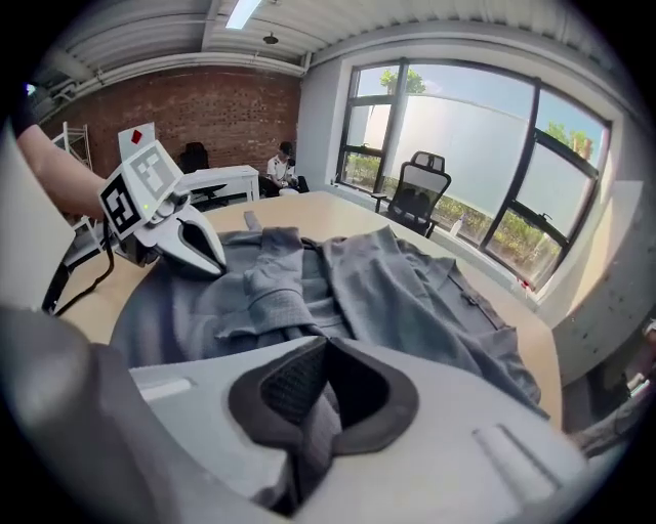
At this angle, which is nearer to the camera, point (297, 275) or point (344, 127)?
point (297, 275)

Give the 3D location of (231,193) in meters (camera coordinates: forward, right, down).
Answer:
(2.514, -1.878, -1.310)

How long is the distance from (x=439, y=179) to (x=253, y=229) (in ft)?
5.40

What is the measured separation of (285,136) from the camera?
258.4cm

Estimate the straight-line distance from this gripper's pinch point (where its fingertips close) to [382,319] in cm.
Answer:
10.3

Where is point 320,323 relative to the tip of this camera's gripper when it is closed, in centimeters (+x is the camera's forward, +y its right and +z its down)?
(5.7, -0.3, 1.5)

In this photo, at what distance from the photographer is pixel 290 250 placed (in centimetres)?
25.4

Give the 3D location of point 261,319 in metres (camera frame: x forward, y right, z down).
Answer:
(0.145, -0.069, 0.059)

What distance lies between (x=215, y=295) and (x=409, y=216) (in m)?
1.80

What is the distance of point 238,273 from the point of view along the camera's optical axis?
208mm

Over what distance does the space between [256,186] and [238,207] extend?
82.5 centimetres

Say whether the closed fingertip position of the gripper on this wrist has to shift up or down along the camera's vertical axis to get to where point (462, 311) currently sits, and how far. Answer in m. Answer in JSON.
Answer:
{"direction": "down", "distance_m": 0.034}

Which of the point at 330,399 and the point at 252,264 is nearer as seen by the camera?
the point at 330,399

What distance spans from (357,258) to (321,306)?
11.4 cm

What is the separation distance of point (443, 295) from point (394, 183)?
2.31 metres

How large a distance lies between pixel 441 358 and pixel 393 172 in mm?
2484

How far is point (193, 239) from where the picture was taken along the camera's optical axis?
19.0 centimetres

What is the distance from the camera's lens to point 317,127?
2266 mm

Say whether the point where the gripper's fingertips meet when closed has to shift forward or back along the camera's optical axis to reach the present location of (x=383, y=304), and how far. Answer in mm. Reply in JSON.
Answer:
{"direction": "forward", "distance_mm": 86}

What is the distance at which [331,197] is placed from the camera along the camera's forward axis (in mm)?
616

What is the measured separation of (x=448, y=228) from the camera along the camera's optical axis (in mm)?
1642

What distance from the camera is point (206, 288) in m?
0.18

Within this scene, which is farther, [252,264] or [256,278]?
[252,264]

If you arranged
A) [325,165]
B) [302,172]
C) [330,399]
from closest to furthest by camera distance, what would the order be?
[330,399]
[325,165]
[302,172]

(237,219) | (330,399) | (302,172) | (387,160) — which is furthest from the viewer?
(302,172)

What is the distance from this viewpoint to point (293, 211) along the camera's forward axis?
1.463 ft

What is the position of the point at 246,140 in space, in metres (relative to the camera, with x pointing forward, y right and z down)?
(2.201, -1.530, -2.247)
